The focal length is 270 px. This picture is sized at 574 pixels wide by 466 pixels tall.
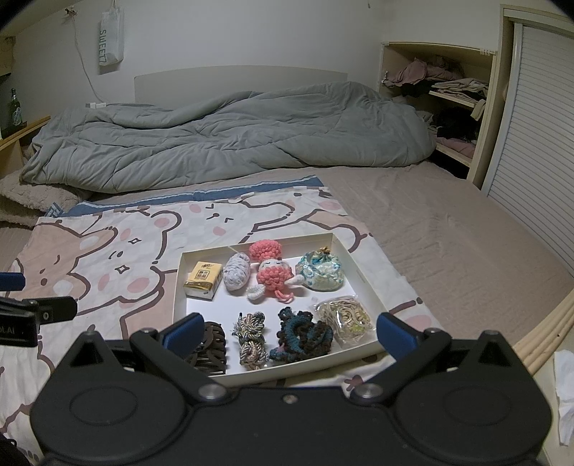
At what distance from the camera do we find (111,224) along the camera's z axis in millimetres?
622

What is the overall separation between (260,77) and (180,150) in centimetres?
67.1

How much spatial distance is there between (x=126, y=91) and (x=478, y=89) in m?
1.717

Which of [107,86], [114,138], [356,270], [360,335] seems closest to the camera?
[360,335]

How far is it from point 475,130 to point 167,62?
5.269 ft

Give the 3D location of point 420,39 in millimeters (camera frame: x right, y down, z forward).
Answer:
(669, -1103, 952)

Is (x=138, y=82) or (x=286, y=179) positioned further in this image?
(x=138, y=82)

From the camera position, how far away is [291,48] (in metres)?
1.146

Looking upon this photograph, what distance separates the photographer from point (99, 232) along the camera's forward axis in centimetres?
59.9

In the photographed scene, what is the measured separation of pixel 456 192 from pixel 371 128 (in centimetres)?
47.2

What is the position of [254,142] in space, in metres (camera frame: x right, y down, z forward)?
(-0.145, -0.397, 0.937)

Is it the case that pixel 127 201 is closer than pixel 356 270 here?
No

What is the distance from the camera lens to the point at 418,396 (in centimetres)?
5.0

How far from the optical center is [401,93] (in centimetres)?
123.1

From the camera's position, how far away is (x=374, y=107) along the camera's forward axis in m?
1.161

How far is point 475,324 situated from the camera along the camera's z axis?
42.8 centimetres

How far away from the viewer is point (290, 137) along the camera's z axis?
3.191ft
